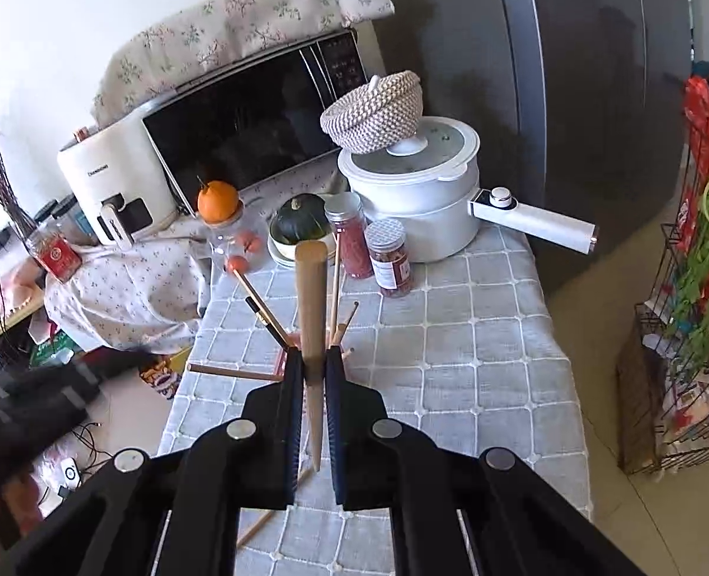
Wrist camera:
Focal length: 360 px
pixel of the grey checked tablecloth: [468, 364]
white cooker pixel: [413, 197]
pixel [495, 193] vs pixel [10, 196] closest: pixel [495, 193]
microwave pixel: [250, 117]
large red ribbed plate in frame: No.
